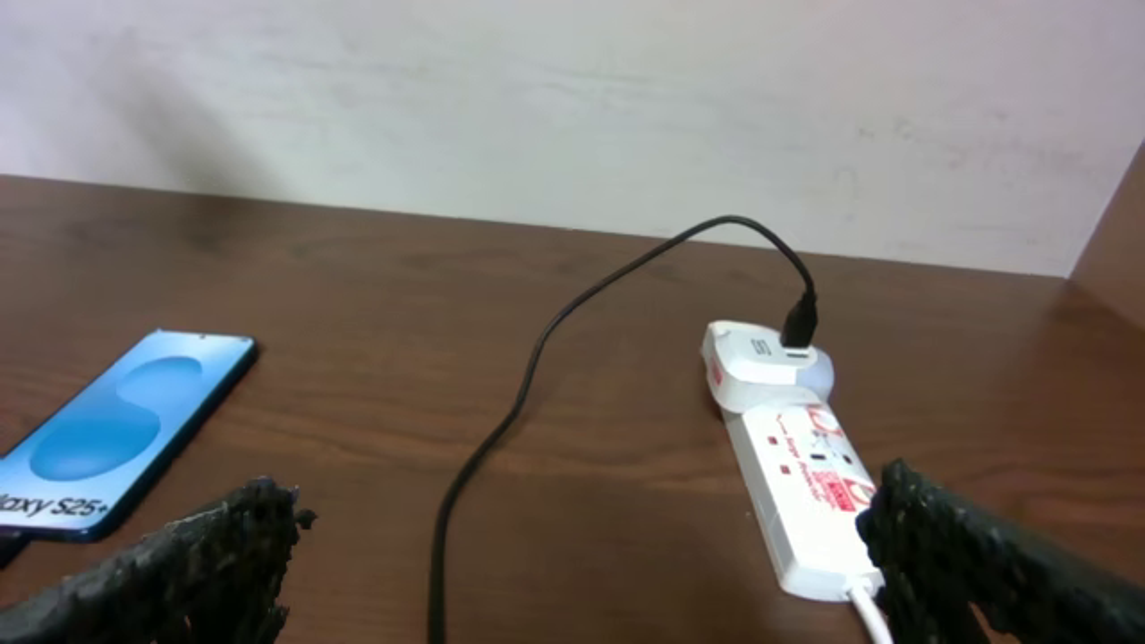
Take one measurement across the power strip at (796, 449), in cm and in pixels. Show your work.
Physical size: about 16.1 cm
Edges: (753, 325), (850, 600)
Size in the image = sqrt((850 - 753)^2 + (600 - 325)^2) = 292 px
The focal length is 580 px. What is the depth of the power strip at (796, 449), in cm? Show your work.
Depth = focal length * physical size / size in the image = 580 * 16.1 / 292 = 32.0 cm
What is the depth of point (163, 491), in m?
0.291
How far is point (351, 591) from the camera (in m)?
0.255
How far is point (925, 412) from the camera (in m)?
0.397
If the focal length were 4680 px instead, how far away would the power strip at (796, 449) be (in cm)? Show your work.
Depth = focal length * physical size / size in the image = 4680 * 16.1 / 292 = 258.0 cm
